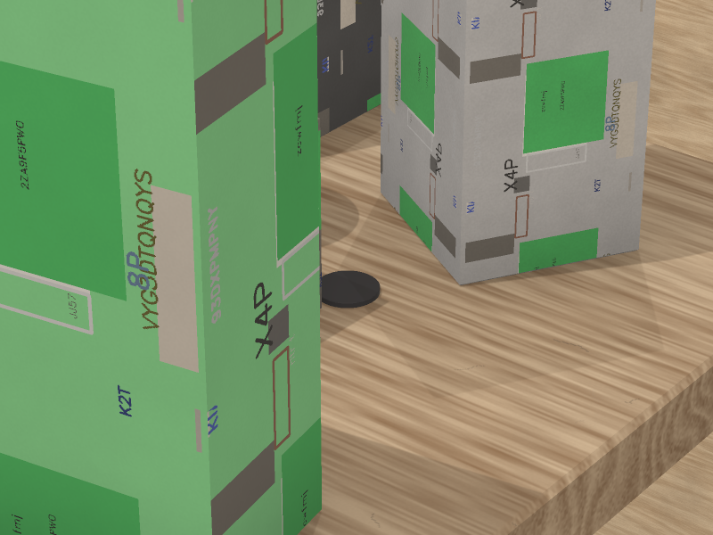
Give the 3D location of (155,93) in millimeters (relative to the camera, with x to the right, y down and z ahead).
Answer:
(-46, -40, 518)

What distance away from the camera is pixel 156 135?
1.717ft

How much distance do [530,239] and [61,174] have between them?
0.23m

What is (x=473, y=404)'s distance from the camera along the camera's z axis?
675mm

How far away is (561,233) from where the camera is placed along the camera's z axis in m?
0.74

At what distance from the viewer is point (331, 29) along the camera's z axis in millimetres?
814

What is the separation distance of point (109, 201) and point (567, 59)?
0.22 metres

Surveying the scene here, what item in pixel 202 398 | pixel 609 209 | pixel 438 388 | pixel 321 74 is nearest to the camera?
pixel 202 398

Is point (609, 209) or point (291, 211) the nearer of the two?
point (291, 211)

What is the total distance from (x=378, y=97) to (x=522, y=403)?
207 millimetres

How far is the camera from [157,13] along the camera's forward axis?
50.8cm

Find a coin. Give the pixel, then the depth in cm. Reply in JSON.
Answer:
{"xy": [349, 289], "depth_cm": 73.0}

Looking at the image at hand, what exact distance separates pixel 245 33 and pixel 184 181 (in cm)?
3.7

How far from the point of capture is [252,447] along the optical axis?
58.1 cm

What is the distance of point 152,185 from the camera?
0.53 metres

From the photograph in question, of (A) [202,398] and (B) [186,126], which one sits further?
(A) [202,398]

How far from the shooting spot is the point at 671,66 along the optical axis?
1232mm

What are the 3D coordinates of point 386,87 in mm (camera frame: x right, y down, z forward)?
(10, -60, 766)
